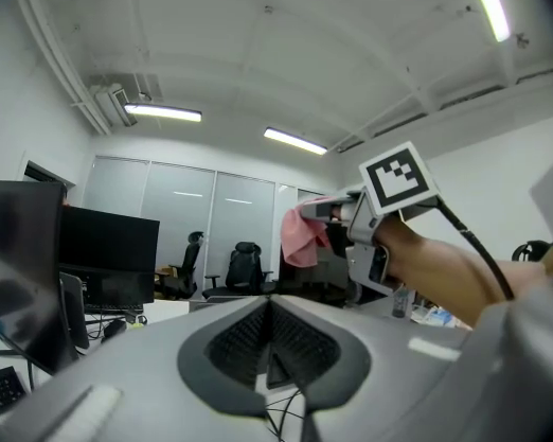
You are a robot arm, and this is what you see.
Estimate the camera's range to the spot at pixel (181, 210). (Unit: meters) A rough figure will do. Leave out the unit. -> 2.4
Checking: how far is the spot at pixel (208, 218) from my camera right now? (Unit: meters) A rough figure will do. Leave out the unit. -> 2.5
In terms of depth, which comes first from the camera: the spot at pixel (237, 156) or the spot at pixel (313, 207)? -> spot at pixel (313, 207)
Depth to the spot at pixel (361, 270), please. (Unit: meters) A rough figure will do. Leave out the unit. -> 0.2
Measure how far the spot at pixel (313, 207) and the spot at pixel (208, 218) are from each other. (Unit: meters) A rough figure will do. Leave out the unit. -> 2.6
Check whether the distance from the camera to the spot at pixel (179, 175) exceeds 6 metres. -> No
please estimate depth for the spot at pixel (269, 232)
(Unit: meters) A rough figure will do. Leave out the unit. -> 3.0
